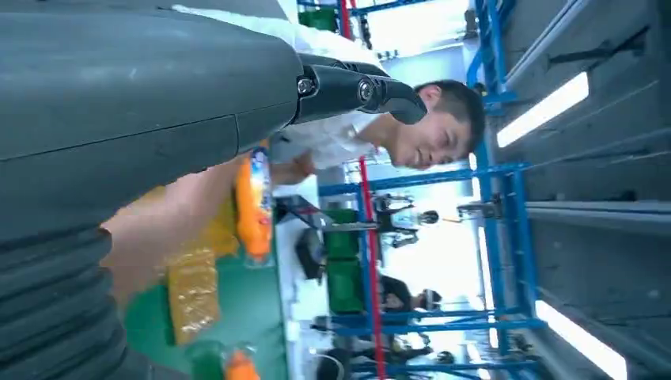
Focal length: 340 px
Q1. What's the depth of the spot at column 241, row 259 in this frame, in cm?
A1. Close to 75.6 centimetres.

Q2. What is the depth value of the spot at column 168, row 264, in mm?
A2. Around 505 millimetres.

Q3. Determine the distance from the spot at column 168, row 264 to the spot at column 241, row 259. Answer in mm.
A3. Roughly 257 millimetres.

